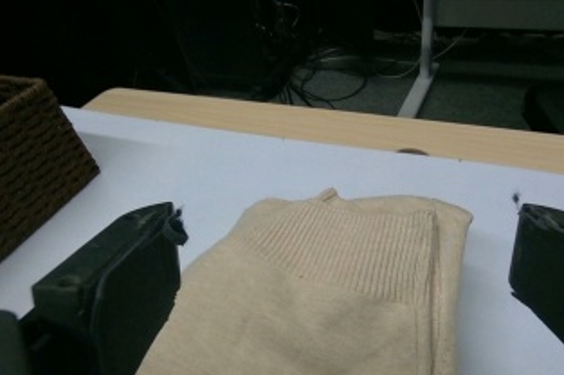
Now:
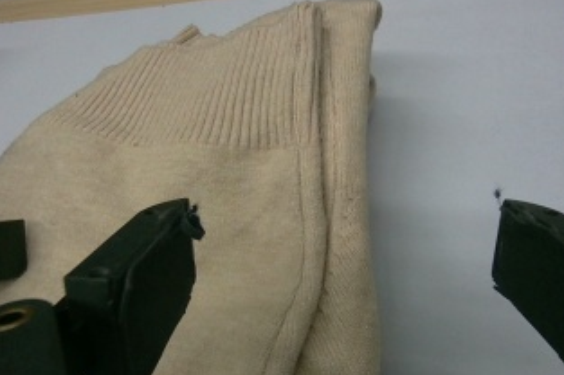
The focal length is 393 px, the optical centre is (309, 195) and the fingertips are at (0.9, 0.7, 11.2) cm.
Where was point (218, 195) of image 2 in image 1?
[359, 326]
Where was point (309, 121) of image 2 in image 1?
[424, 291]
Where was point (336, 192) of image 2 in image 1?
[438, 342]
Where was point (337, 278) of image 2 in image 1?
out of view
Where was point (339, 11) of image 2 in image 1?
[445, 214]
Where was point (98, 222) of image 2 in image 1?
[279, 329]
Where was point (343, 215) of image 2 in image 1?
[443, 359]
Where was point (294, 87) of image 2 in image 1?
[417, 266]
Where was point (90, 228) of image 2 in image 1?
[273, 332]
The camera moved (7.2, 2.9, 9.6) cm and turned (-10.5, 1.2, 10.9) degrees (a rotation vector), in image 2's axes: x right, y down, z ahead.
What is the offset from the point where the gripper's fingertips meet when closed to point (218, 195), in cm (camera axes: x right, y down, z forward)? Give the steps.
Match in image 1: (359, 326)
Lens distortion: small
Corrected for the turn = (359, 326) rotated by (10.5, -1.2, -10.9) degrees = (365, 240)
Parallax in x = 365 - 218 = 147 px
Pixels from centre = 365 - 309 = 56 px
Depth = (focal length × move right - pixels from centre × move ahead) / parallax = (393 × 7.2 - 56 × 9.6) / 147 = (2829.6 - 537.6) / 147 = 2292 / 147 = 15.6 cm
Right of the camera = (x - centre x) × depth / focal length = (218 - 309) × 15.6 / 393 = -3.6 cm
Down from the camera = (y - centre y) × depth / focal length = (195 - 195) × 15.6 / 393 = 0.0 cm
From the fingertips = (right, down, depth) - fingertips = (-3.6, 0.0, 15.6) - (0.9, 0.7, 11.2) = (-4.5, -0.7, 4.4) cm
Between the fingers? no
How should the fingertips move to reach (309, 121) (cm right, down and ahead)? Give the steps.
Match in image 1: (424, 291)
Lens distortion: small
Corrected for the turn = (424, 291) rotated by (10.5, -1.2, -10.9) degrees = (422, 195)
Parallax in x = 422 - 309 = 113 px
Pixels from centre = 422 - 309 = 113 px
Depth = (focal length × move right - pixels from centre × move ahead) / parallax = (393 × 7.2 - 113 × 9.6) / 113 = (2829.6 - 1084.8) / 113 = 1744.8 / 113 = 15.4 cm
Right of the camera = (x - centre x) × depth / focal length = (309 - 309) × 15.4 / 393 = 0.0 cm
Down from the camera = (y - centre y) × depth / focal length = (121 - 195) × 15.4 / 393 = -2.9 cm
From the fingertips = (right, down, depth) - fingertips = (0.0, -2.9, 15.4) - (0.9, 0.7, 11.2) = (-0.9, -3.6, 4.2) cm
Between the fingers? no
